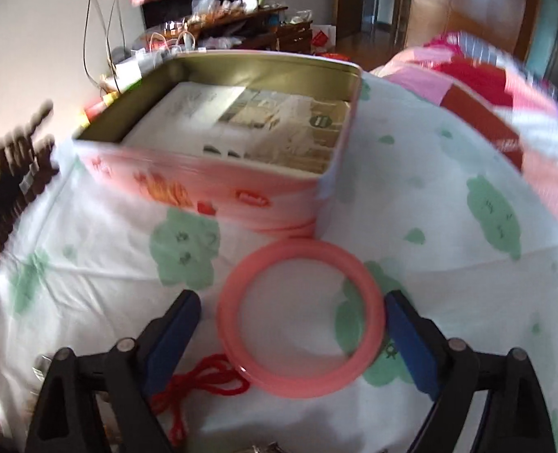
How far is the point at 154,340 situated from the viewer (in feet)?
0.24

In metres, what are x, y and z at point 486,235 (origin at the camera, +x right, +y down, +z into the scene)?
(0.137, 0.006, 0.123)

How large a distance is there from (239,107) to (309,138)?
0.08 meters

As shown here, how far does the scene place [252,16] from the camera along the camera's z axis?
102.8 cm

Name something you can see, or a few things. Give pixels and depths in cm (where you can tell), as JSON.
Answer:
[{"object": "pink bangle", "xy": [301, 246]}, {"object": "red cord", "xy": [198, 384]}, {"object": "tin", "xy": [215, 187], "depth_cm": 12.1}]

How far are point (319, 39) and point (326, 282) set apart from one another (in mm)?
2640

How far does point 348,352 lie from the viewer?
0.330 feet

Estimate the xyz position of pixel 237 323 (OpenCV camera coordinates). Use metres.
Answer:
(-0.020, 0.046, 0.111)

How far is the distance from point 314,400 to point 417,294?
0.240 feet

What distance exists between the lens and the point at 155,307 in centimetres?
11.6

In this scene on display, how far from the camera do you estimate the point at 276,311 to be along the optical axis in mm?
115

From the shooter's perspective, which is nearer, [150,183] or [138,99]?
[150,183]

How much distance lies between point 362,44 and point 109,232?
3.33 meters

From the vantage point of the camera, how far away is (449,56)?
0.51 meters

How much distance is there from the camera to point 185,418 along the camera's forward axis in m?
0.08

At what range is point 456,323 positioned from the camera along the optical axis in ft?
0.32

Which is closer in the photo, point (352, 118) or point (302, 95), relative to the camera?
point (352, 118)
